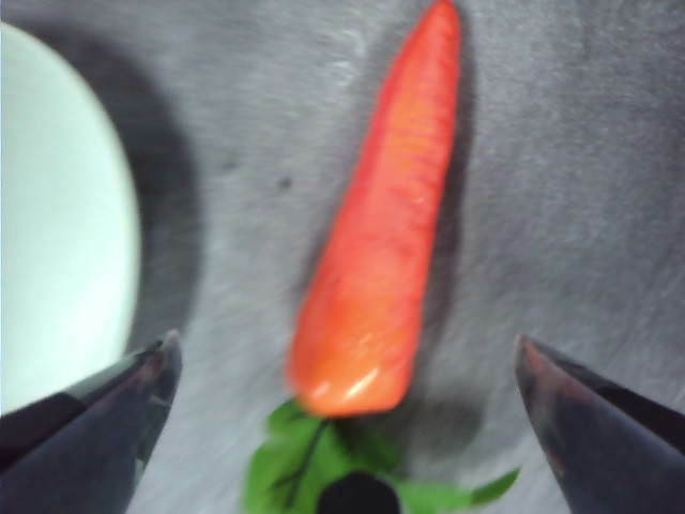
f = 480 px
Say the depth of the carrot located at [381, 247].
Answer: approx. 5.7 inches
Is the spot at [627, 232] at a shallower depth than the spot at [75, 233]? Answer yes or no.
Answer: yes
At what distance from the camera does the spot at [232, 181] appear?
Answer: approx. 7.4 inches
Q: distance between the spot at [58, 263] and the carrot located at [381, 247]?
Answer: approx. 5.5 inches
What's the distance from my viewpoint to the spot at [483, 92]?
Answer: approx. 6.8 inches
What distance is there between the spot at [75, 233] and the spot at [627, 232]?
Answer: approx. 8.1 inches
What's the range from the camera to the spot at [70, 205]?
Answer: approx. 7.8 inches
